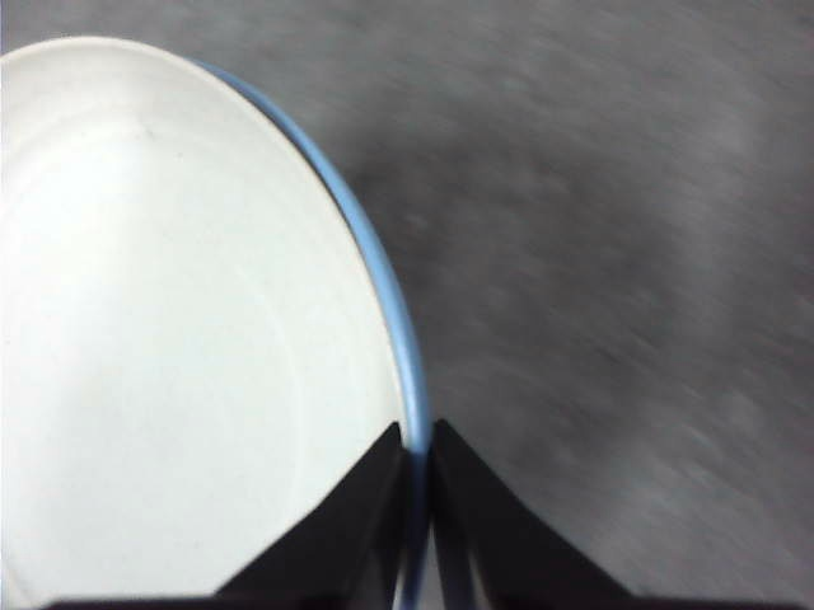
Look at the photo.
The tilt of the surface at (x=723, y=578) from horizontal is 0 degrees.
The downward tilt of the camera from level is 62 degrees.
